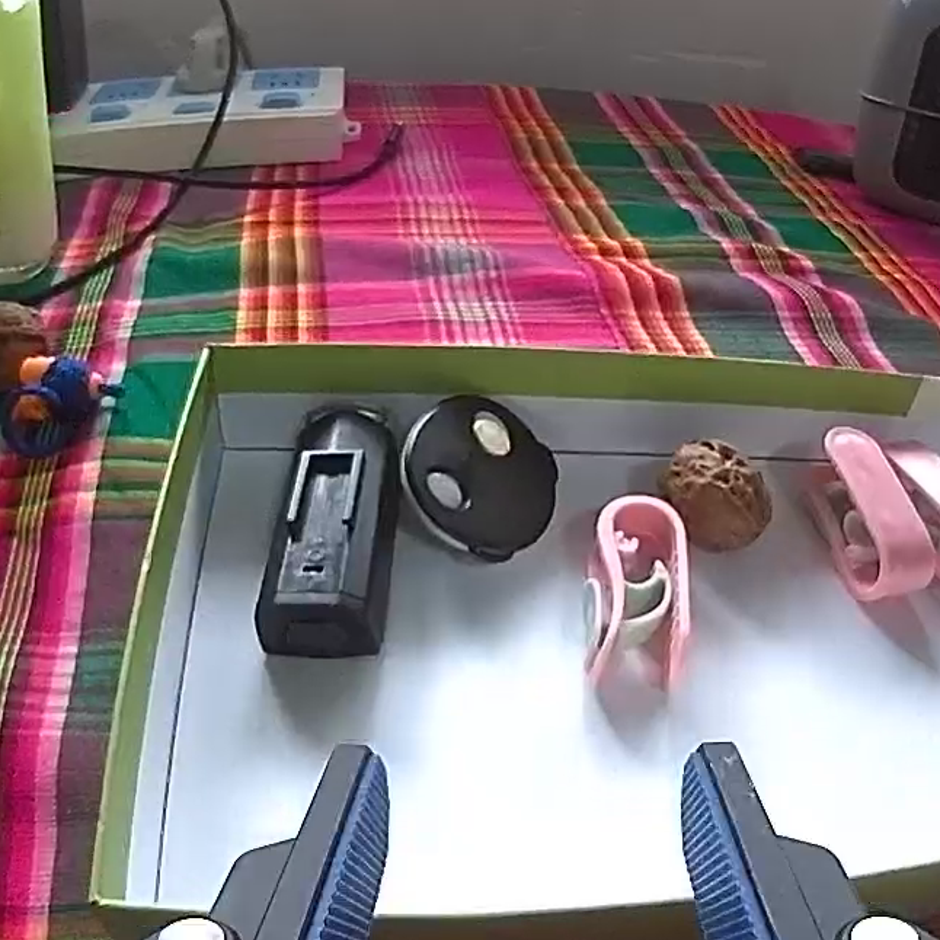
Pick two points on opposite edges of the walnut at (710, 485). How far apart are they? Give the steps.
Real span ≈ 2.9 cm
Edge pixels: (686, 444), (747, 545)
Span in the image = sqrt((747 - 686)^2 + (545 - 444)^2) = 118 px
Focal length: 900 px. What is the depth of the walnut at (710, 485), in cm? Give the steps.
Distance from the camera = focal length * real span / span in the image = 900 * 2.9 / 118 = 22.1 cm
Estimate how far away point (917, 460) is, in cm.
23.6
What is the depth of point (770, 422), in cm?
24.9
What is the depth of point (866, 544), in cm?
22.6
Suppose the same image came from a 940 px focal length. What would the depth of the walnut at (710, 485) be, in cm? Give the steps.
Distance from the camera = focal length * real span / span in the image = 940 * 2.9 / 118 = 23.1 cm
